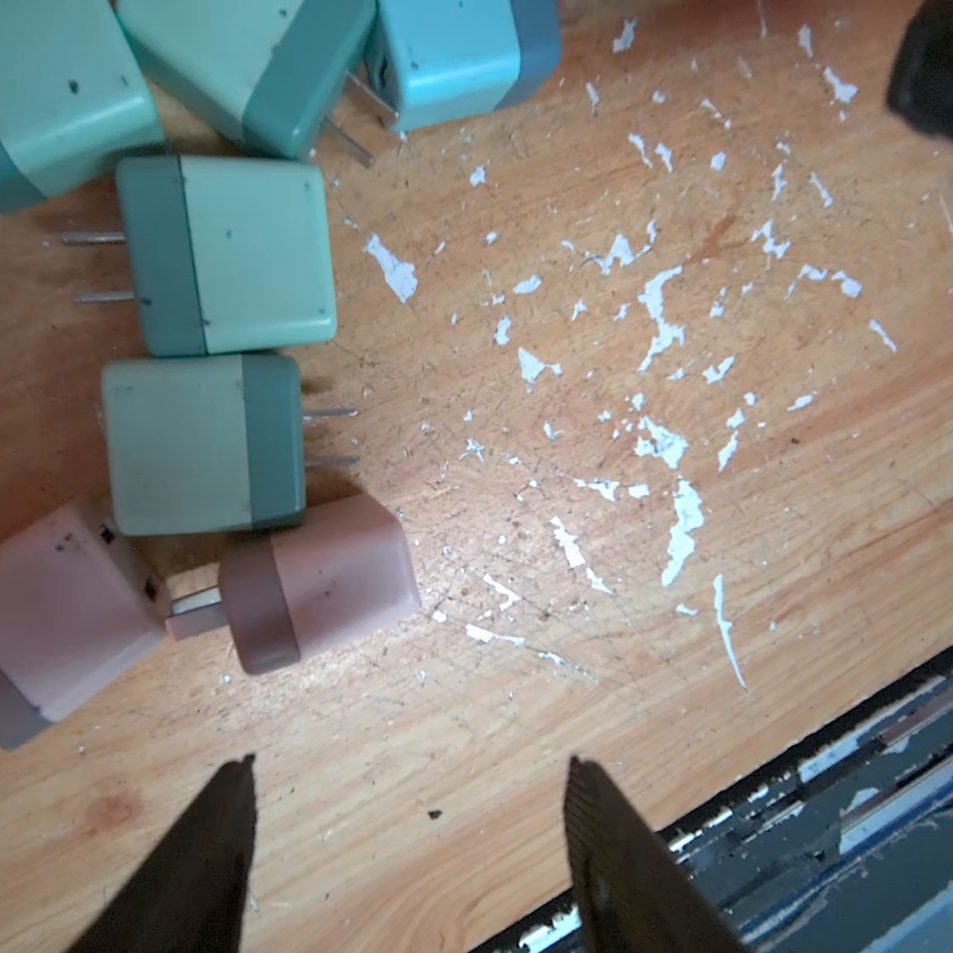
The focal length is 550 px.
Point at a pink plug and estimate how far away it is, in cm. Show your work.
Location: (315, 587)
Edge pixels: (185, 637), (408, 543)
Size in pixels = sqrt((408 - 185)^2 + (637 - 543)^2) = 242 px
Real size ≈ 6.1 cm
Depth = focal length * real size / size in pixels = 550 * 6.1 / 242 = 13.9 cm
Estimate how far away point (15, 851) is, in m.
0.160
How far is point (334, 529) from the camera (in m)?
0.137
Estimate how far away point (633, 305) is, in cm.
18.8
